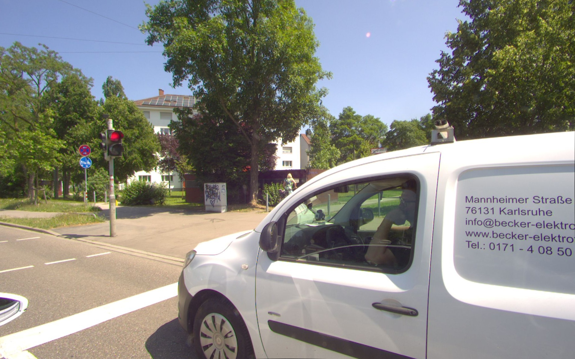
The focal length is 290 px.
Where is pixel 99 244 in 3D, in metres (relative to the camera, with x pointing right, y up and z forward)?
(-4.98, -1.52, 7.79)

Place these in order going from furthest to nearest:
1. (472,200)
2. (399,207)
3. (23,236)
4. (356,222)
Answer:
1. (23,236)
2. (356,222)
3. (399,207)
4. (472,200)

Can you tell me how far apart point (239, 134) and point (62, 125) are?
27083 millimetres

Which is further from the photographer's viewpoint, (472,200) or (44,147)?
(44,147)

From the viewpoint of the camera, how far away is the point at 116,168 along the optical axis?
94.1 feet

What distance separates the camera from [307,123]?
63.1 feet

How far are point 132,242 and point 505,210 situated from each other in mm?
8351

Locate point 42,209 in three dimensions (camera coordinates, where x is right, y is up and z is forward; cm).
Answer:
(-1389, -133, 1663)

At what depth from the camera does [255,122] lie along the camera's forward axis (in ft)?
52.9

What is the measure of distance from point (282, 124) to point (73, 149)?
2881 centimetres

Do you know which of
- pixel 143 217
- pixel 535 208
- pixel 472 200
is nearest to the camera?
pixel 535 208

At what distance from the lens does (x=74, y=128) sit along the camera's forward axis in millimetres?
32554

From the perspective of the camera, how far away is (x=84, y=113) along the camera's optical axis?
112 feet

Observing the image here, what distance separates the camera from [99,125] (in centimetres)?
3016

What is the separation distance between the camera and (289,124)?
14798 mm

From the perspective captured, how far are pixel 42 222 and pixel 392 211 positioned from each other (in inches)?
525

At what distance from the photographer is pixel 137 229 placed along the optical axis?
976 centimetres

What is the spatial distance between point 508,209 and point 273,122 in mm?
15038

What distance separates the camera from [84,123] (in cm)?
3329

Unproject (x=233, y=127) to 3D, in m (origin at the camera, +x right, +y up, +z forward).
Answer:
(-2.95, 2.98, 15.86)

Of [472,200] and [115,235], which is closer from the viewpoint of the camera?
[472,200]

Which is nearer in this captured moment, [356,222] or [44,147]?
[356,222]

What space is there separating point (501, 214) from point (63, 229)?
476 inches
